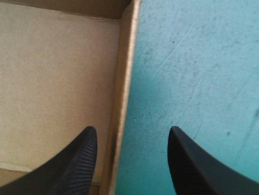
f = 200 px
- distance from camera to the teal-green cover @ [194, 73]? (in m)
- approx. 0.211 m
- Please report the up or down distance, in the wrist camera image, between the gripper's pointing line and the teal-green cover @ [194, 73]. (in m)
- 0.013 m up
- Tell me whether the teal-green cover @ [194, 73] is left or right of the end effector.
- right
